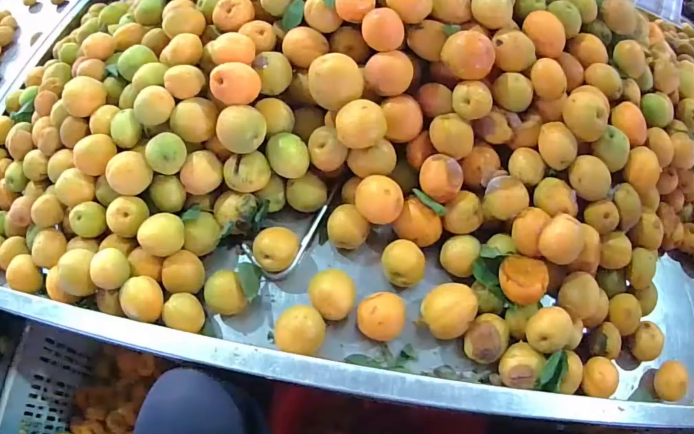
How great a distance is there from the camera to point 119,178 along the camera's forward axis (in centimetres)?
40.4

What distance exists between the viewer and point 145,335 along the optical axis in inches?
14.37

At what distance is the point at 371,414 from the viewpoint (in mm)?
772

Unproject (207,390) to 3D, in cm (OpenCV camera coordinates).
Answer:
(-12.0, 15.0, 33.2)

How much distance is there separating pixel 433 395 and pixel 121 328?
1.002 ft

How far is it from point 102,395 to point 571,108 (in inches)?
34.49

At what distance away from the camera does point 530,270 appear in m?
0.392

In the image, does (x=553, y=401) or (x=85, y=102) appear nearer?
(x=553, y=401)

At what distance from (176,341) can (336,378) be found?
15.6 cm

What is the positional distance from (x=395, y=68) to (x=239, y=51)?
0.162 meters

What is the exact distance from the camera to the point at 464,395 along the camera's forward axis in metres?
0.348

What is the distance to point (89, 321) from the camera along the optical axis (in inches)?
14.33

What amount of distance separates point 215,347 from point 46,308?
208 mm

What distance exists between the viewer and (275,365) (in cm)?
35.1

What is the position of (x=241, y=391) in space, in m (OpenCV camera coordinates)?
(-0.099, 0.167, 0.375)

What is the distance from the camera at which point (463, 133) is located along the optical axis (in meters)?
0.437

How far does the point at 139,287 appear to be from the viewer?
14.86 inches

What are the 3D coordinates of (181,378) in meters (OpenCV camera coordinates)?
(-0.142, 0.138, 0.329)

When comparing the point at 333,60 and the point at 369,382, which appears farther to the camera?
the point at 333,60

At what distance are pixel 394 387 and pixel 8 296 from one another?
442mm
